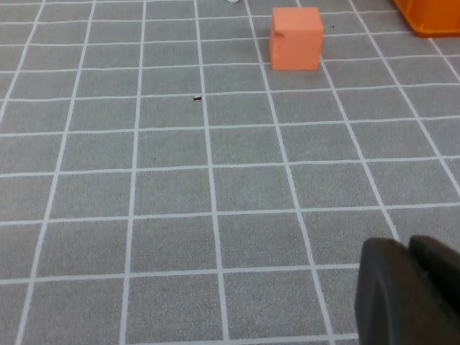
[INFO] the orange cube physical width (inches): 1.6
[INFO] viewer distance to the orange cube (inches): 16.2
